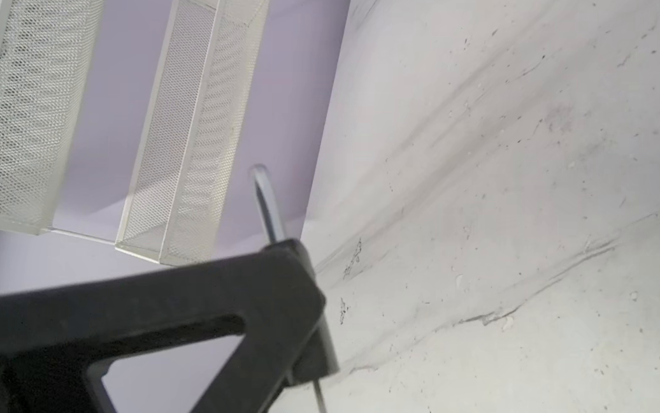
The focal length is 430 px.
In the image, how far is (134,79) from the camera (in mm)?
581

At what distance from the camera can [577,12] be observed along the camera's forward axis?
28.7 cm

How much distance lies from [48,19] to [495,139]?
0.429m

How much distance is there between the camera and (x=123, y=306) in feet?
0.254

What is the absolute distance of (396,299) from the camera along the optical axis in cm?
37.8

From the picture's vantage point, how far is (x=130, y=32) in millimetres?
582

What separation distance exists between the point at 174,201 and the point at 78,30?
190 mm

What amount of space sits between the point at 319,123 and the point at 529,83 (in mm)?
417

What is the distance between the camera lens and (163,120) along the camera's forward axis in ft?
1.896

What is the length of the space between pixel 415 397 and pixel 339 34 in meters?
0.558

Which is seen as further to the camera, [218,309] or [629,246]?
[629,246]

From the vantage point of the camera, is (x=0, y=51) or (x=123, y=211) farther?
(x=123, y=211)

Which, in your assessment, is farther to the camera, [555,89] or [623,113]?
[555,89]

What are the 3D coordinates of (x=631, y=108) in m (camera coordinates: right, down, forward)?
(0.164, -0.049, 0.234)

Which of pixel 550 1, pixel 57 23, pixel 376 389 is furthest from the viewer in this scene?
pixel 57 23

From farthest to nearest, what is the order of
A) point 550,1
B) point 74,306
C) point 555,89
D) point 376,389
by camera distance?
point 376,389, point 550,1, point 555,89, point 74,306

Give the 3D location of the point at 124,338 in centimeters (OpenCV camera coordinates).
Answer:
(-3.7, 2.3, 7.8)

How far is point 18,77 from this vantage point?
42.8 cm

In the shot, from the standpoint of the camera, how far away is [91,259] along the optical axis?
0.552 metres

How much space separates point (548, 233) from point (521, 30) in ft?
0.504

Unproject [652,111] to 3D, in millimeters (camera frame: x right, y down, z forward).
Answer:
(168, -45, 224)

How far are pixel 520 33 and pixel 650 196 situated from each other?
16.6cm

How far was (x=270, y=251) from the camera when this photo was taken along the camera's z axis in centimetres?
8.6
